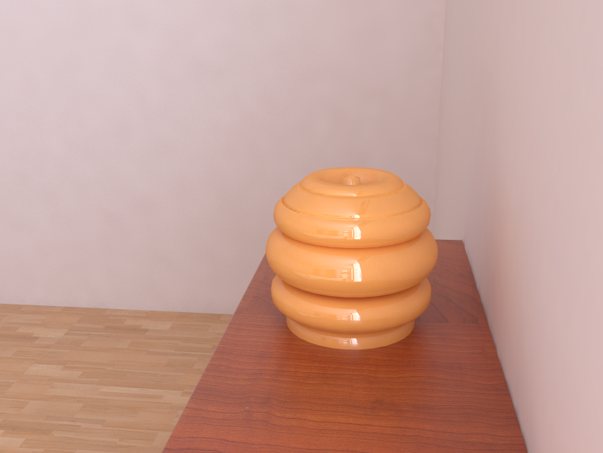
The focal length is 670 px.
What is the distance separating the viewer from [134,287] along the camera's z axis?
2590mm

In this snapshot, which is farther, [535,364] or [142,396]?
[142,396]

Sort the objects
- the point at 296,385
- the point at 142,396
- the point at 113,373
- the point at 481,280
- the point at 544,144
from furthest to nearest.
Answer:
the point at 113,373
the point at 142,396
the point at 481,280
the point at 296,385
the point at 544,144

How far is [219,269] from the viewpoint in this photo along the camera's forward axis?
8.27 ft

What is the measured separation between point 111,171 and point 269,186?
59cm

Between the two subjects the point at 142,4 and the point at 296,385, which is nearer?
the point at 296,385

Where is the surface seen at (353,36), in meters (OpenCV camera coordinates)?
(0.17, -0.61, 2.21)

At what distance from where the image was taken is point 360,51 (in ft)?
7.30

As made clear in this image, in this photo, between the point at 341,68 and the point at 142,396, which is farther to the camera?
the point at 341,68

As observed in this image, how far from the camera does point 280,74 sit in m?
2.28

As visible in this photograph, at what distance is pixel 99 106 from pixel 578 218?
2.08 m

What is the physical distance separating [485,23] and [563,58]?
594 mm

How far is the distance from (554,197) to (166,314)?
208cm

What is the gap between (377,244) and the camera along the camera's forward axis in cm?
93

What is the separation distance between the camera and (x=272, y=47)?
2255mm

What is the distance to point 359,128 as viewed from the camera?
2.30 metres

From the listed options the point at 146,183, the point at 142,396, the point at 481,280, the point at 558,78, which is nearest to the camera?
the point at 558,78

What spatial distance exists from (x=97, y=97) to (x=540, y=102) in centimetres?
192

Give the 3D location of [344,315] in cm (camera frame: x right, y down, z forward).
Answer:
(6, 13, 95)

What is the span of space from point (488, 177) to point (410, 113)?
1177 millimetres

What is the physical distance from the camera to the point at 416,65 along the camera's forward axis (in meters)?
2.22

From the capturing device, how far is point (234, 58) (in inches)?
89.8

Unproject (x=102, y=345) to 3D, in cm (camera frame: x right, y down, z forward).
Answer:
(-70, 42, 234)
